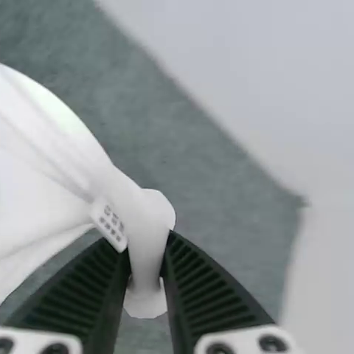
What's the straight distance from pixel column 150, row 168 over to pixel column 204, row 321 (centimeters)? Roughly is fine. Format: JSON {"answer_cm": 33}
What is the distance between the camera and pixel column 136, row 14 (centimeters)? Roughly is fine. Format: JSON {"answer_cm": 42}
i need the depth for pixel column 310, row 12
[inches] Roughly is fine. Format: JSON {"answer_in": 14}
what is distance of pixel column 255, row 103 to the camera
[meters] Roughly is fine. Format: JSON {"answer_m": 0.47}
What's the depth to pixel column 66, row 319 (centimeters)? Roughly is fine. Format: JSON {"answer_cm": 8}
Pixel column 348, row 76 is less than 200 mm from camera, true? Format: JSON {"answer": false}
